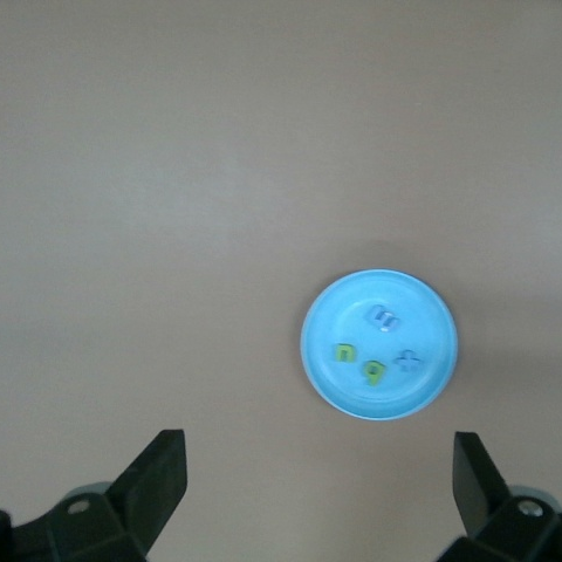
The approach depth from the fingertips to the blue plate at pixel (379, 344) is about 0.441 m.
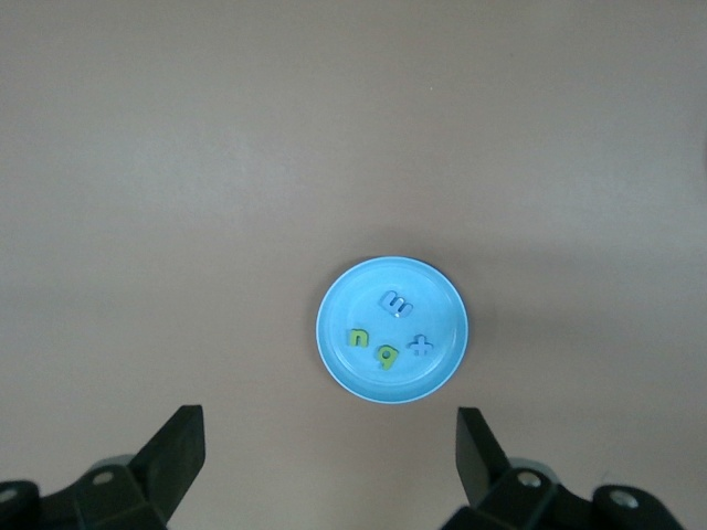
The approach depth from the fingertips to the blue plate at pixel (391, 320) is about 0.416 m.
